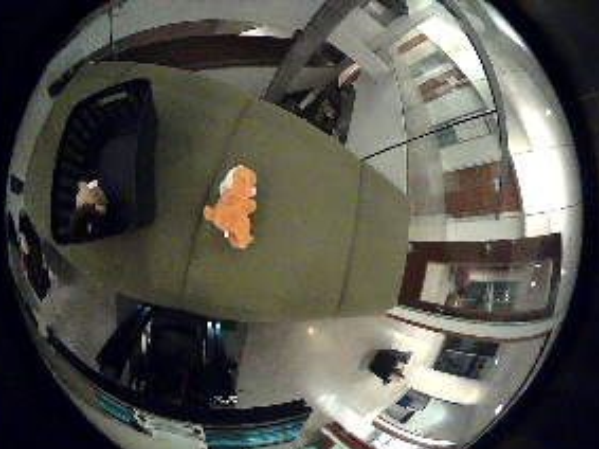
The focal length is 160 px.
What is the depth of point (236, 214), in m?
0.354
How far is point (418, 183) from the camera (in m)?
1.860
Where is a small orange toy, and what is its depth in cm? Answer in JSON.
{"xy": [231, 212], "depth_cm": 35.4}
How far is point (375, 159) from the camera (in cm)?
275.4
